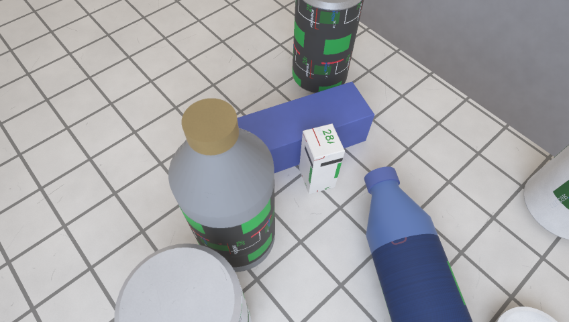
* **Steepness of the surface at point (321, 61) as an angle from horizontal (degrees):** 90
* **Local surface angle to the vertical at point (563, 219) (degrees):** 0
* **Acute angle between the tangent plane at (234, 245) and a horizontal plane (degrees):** 90
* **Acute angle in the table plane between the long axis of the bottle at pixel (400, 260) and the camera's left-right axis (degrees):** 80
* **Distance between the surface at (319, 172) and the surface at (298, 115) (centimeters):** 6.3
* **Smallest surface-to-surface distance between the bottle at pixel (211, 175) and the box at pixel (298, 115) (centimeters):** 2.3
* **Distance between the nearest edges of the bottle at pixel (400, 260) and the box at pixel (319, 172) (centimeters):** 2.4
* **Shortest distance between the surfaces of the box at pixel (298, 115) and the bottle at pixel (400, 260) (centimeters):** 5.0
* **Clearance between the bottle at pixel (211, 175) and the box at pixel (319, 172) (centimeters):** 4.5
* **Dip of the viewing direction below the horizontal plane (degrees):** 59
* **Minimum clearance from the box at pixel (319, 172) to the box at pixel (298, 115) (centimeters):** 0.5
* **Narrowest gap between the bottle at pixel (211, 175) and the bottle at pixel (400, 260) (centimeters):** 7.9
